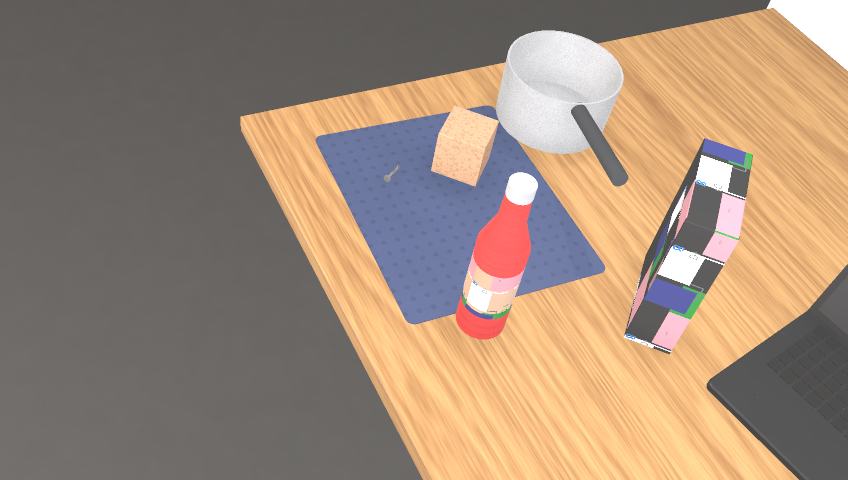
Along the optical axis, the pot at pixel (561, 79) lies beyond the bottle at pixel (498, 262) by 44.0 cm.
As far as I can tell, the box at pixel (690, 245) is 94.0 cm from the camera.
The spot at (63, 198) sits 225.3 cm from the camera.
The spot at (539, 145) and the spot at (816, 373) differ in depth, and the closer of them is the spot at (816, 373).
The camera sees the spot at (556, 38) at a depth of 132.9 cm.
